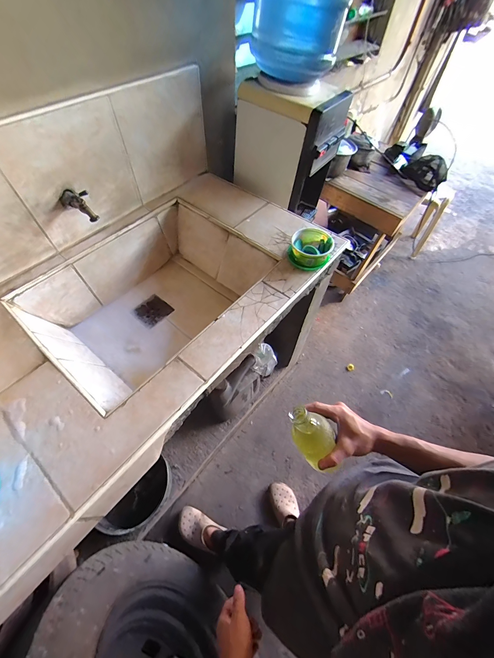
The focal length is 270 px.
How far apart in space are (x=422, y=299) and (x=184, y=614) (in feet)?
7.381

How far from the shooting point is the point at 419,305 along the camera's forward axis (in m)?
2.010

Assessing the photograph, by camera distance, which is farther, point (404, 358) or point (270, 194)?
point (404, 358)

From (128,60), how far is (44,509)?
992mm

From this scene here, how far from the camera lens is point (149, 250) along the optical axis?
95.3 cm

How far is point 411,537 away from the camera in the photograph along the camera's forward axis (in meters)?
0.246

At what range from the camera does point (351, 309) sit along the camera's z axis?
1.910 metres

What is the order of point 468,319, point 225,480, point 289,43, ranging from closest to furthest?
point 289,43 < point 225,480 < point 468,319

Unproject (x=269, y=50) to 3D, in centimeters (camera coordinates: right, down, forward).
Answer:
(6.6, -80.1, 77.6)

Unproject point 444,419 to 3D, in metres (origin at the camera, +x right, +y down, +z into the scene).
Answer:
(1.181, 0.540, 1.612)

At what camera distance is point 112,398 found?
614 mm

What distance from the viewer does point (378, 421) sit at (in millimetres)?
1614

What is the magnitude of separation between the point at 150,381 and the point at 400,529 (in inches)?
18.53

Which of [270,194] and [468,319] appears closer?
[270,194]

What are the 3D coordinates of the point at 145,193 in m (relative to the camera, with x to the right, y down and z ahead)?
(-0.340, -0.455, 0.905)

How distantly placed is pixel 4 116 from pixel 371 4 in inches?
73.60

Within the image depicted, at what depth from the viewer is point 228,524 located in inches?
44.92

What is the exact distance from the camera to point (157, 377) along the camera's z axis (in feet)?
1.872

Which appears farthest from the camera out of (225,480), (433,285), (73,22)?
(433,285)

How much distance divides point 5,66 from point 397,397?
193.7 cm

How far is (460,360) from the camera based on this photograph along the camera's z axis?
1.722 m

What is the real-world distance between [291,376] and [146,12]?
4.753 feet

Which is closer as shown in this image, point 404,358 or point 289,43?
point 289,43
